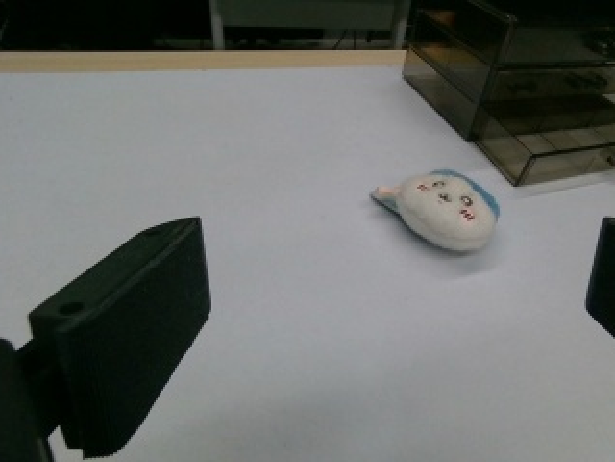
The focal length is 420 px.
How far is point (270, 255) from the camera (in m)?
0.242
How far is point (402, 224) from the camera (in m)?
0.279
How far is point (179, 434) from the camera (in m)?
0.167
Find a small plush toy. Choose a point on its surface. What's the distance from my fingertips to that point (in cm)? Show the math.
Where the fingertips would meet: at (408, 238), depth ~ 11.2 cm
Small plush toy: at (446, 206), depth ~ 25.0 cm
Ahead = object depth - fingertip depth = 25.0 - 11.2 = 13.8 cm
Right of the fingertips ~ 3.5 cm
Down from the fingertips ~ -1.7 cm
Distance = sqrt(ahead**2 + right**2 + down**2) = sqrt(13.8**2 + 3.5**2 + (-1.7)**2) = 14.3 cm
